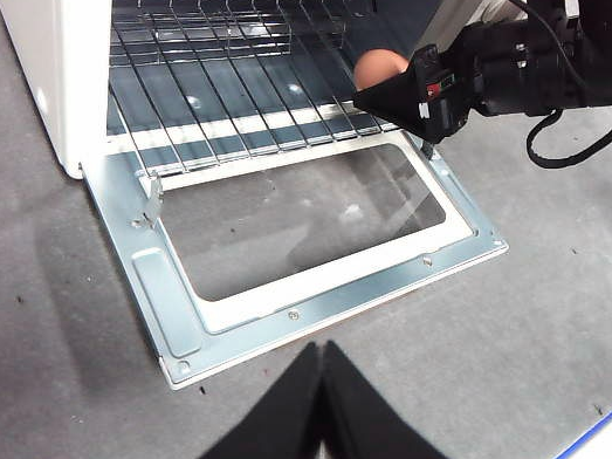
Determine whether the open door at pixel (x=303, y=227) is located at a distance greater than 7 inches from the camera. Yes
Guess how far the egg at pixel (x=380, y=66) is from the lens. That's 17.0 inches.
How far away from the viewer does the oven at pixel (x=43, y=50) sit? Roughly 12.2 inches from the viewpoint.
